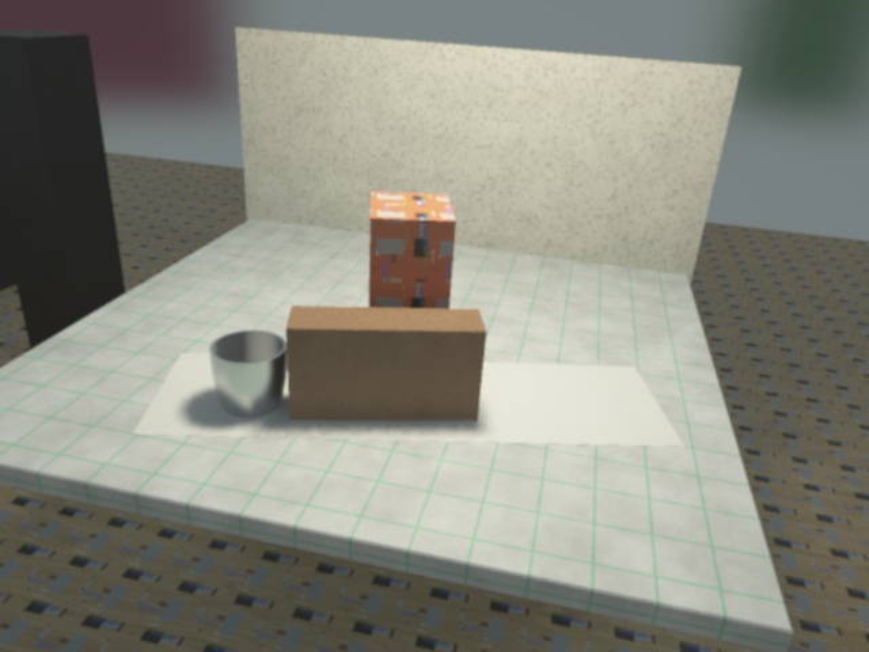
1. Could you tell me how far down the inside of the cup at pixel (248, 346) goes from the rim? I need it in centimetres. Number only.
7.2
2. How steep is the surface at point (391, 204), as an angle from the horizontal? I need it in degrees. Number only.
0
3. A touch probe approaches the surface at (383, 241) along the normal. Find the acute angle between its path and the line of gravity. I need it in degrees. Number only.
90
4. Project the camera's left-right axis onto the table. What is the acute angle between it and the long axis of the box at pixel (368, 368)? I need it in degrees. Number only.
5
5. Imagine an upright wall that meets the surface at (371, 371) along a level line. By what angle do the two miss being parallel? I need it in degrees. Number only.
0
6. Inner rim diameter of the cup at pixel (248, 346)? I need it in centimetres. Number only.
8.4
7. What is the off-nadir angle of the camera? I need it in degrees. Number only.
64
